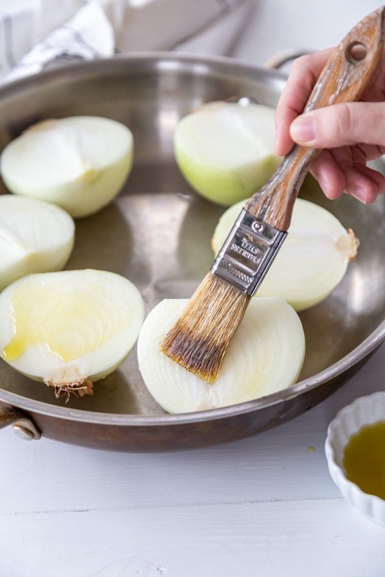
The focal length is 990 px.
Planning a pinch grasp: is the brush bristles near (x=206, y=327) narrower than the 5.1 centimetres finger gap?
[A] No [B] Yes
B
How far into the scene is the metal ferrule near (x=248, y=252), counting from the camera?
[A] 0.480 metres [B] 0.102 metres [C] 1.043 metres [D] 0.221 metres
A
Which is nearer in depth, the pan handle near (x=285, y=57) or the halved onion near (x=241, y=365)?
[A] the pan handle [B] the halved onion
B
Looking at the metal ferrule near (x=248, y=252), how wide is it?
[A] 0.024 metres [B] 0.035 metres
A
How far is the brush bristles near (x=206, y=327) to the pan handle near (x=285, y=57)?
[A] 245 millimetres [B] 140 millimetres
A
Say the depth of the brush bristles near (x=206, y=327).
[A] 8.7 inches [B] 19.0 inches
B
